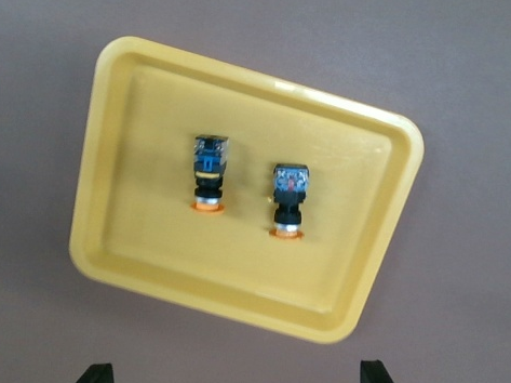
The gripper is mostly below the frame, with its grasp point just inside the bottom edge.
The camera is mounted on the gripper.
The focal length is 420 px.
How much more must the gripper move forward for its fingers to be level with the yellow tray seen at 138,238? 32.2 cm
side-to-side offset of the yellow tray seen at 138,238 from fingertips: left: 13.2 cm
